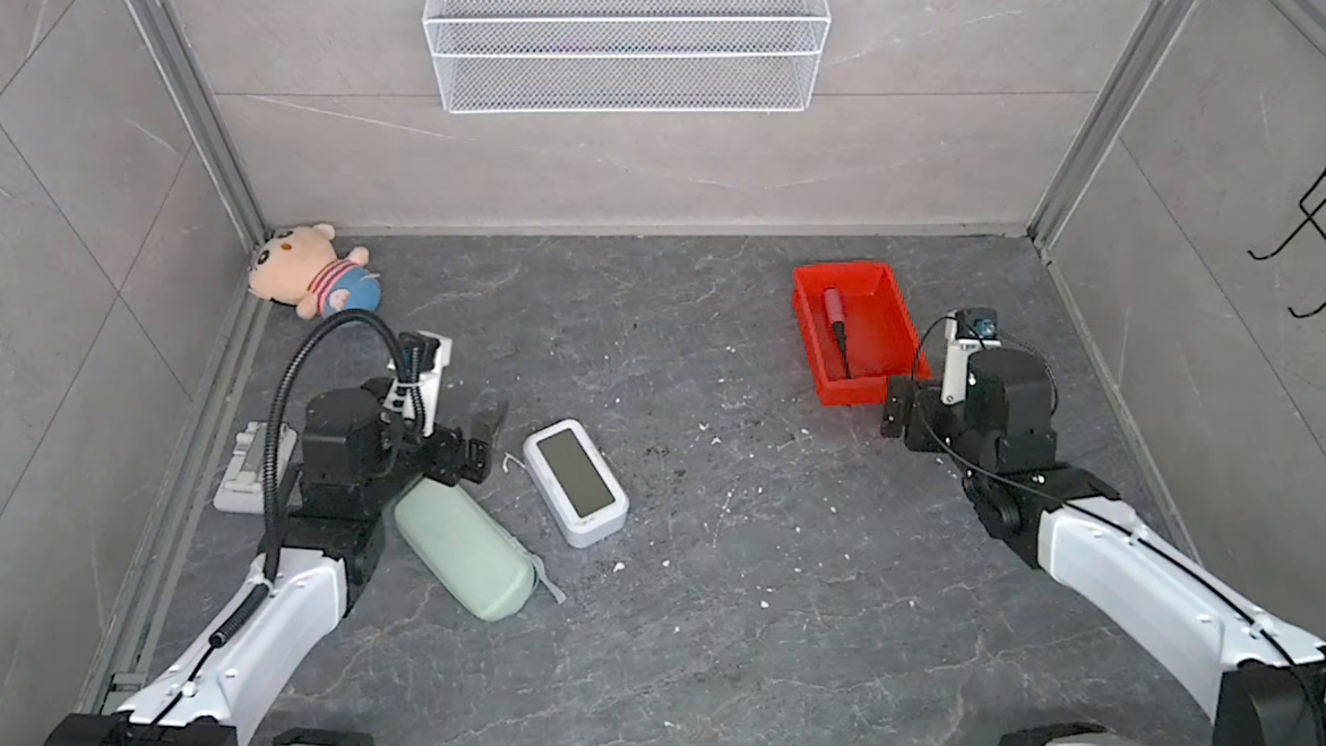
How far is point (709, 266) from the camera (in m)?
1.20
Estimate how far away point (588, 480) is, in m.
0.93
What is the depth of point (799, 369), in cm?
108.3
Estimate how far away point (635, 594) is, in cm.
89.0
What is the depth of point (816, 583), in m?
0.90
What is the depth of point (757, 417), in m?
1.04
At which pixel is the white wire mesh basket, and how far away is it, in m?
(494, 50), 0.902 m
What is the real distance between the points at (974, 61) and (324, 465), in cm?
91.1
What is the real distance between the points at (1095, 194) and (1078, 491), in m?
0.72
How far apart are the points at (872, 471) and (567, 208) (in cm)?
57.7
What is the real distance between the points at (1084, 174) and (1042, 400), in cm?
64.8
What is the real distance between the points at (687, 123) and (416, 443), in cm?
60.3
